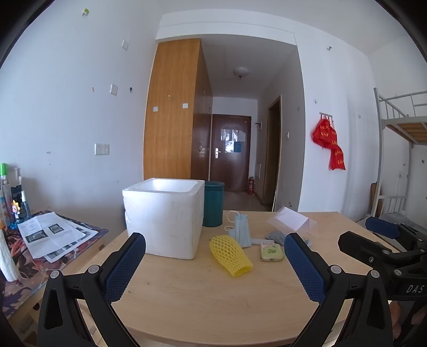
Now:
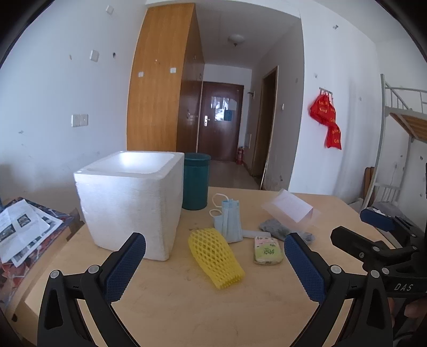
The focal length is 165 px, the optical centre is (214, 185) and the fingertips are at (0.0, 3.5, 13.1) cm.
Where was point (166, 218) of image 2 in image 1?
[195, 225]
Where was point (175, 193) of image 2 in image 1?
[199, 210]
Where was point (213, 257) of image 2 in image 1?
[228, 252]
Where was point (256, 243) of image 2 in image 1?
[262, 247]
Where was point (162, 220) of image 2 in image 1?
[192, 226]
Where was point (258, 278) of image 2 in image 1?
[264, 270]
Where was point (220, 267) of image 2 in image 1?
[234, 260]
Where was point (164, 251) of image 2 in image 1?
[192, 251]
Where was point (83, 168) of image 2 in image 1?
[128, 187]
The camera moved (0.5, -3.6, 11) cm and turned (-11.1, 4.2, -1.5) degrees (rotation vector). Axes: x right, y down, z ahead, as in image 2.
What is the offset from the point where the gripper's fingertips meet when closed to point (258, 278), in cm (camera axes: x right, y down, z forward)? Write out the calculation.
Match in image 1: (264, 270)
Lens distortion: large, but it mostly cancels out here
Corrected for the turn = (264, 270) rotated by (11.1, -4.2, 1.5) degrees = (246, 233)
Disparity in y = 233 - 278 = -45 px
Pixels from centre = 233 - 185 = 48 px
Depth = (focal length * move down - pixels from centre * move ahead) / disparity = (165 * (-3.6) - 48 * 11) / (-45) = (-594 - 528) / (-45) = -1122 / (-45) = 24.9 cm
Right of the camera ~ 7.8 cm
Down from the camera ~ 16.2 cm
From the fingertips = (right, down, depth) - fingertips = (7.8, 16.2, 24.9) - (0.0, 3.5, 13.1) = (7.8, 12.7, 11.8) cm
Between the fingers? no
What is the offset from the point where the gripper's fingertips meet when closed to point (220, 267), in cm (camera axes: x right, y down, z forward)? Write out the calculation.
Match in image 1: (234, 260)
Lens distortion: small
Corrected for the turn = (234, 260) rotated by (11.1, -4.2, 1.5) degrees = (219, 224)
Disparity in y = 224 - 267 = -43 px
Pixels from centre = 224 - 185 = 39 px
Depth = (focal length * move down - pixels from centre * move ahead) / disparity = (165 * (-3.6) - 39 * 11) / (-43) = (-594 - 429) / (-43) = -1023 / (-43) = 23.8 cm
Right of the camera ~ 0.9 cm
Down from the camera ~ 13.0 cm
From the fingertips = (right, down, depth) - fingertips = (0.9, 13.0, 23.8) - (0.0, 3.5, 13.1) = (0.9, 9.5, 10.7) cm
Between the fingers? no
